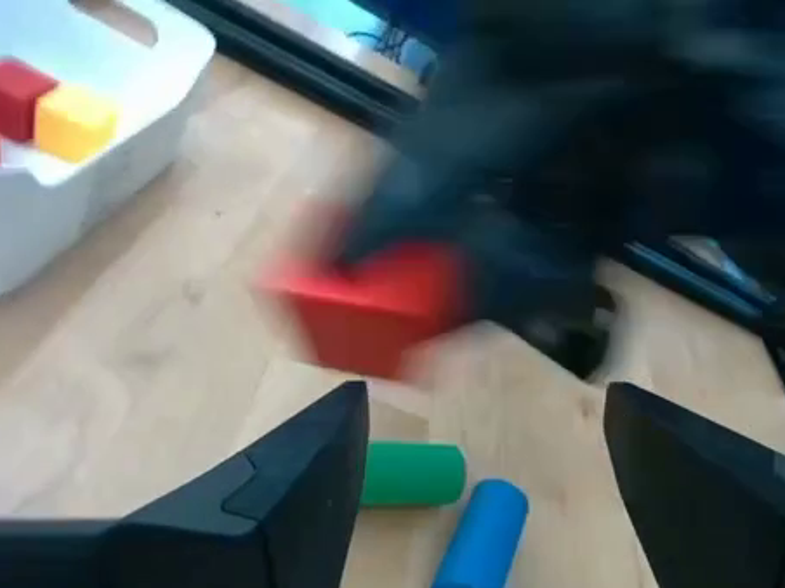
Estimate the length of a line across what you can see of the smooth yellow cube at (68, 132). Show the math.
True size ≈ 4.1 cm
Endpoints: (57, 157), (88, 91)
Size in pixels = √((88 - 57)² + (157 - 91)²) = 73 px
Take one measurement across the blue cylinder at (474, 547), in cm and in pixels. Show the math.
True size ≈ 2.8 cm
Endpoints: (453, 541), (512, 560)
Size in pixels = √((512 - 453)² + (560 - 541)²) = 62 px
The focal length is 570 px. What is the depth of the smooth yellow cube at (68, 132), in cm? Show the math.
Distance = focal length × true size / size in pixels = 570 × 4.1 / 73 = 32.0 cm
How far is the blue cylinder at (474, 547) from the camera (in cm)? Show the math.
Distance = focal length × true size / size in pixels = 570 × 2.8 / 62 = 25.7 cm
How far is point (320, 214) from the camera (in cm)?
40.1
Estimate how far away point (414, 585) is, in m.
0.255
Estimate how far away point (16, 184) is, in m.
0.216
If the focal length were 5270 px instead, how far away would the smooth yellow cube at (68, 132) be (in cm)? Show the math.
Distance = focal length × true size / size in pixels = 5270 × 4.1 / 73 = 296.0 cm
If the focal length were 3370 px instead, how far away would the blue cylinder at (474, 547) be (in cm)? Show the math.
Distance = focal length × true size / size in pixels = 3370 × 2.8 / 62 = 152.2 cm
